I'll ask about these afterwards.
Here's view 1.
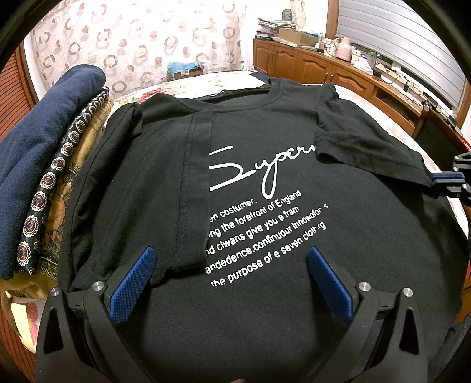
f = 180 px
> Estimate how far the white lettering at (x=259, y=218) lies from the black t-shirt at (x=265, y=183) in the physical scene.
3.2 cm
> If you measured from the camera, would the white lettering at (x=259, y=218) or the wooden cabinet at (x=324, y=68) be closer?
the white lettering
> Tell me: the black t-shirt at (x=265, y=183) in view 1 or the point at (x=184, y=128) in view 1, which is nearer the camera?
the black t-shirt at (x=265, y=183) in view 1
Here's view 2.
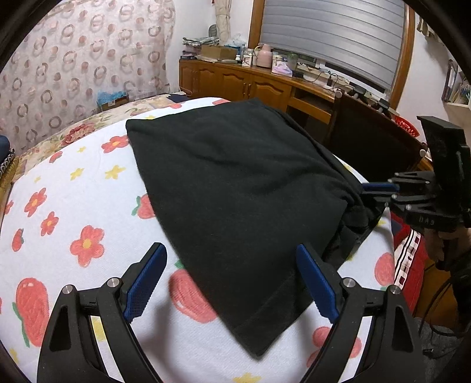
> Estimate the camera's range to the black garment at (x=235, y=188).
17.5 cm
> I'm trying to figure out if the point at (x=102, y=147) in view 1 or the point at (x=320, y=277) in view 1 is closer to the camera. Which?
the point at (x=320, y=277) in view 1
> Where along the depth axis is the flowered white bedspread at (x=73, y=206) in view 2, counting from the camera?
15.6 cm
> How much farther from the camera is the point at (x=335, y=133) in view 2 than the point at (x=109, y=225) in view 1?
51.7 cm
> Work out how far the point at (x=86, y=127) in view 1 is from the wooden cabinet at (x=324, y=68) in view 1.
148.4 cm
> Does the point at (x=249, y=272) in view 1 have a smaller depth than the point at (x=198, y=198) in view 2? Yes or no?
yes
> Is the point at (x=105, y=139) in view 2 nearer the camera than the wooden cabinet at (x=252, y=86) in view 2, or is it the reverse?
the point at (x=105, y=139) in view 2
